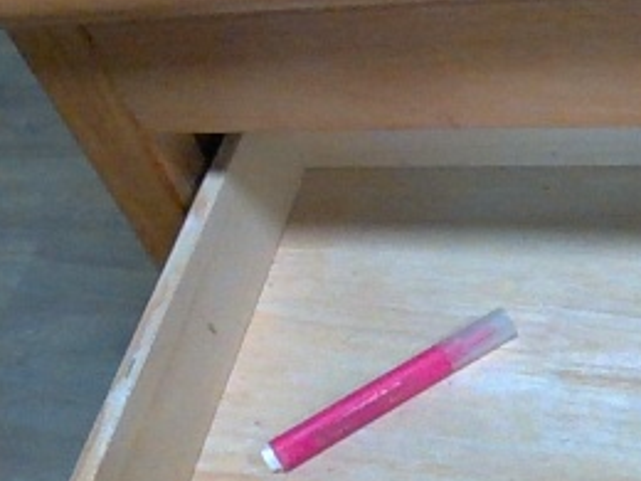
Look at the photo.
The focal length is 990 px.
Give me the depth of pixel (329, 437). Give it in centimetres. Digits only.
43.3

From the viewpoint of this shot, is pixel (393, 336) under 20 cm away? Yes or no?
no

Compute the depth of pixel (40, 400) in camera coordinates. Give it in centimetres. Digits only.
94.3

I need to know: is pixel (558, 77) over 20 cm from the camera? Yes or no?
yes

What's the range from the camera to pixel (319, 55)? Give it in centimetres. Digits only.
39.3

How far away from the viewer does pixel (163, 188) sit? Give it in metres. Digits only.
0.485

